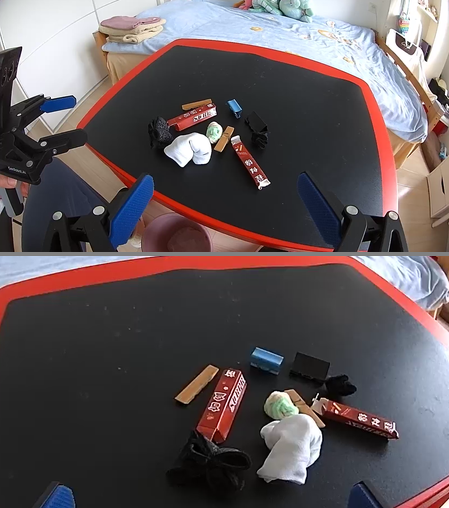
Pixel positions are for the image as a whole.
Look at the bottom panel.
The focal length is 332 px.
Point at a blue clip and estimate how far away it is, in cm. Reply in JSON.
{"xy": [267, 361], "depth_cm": 33.6}
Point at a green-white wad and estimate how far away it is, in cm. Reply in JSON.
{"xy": [280, 405], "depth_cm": 29.5}
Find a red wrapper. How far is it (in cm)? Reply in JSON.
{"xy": [359, 417], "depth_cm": 29.3}
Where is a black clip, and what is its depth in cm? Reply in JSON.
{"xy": [310, 366], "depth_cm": 34.5}
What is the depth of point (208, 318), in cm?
41.7
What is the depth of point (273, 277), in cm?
51.8
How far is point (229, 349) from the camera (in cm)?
37.4
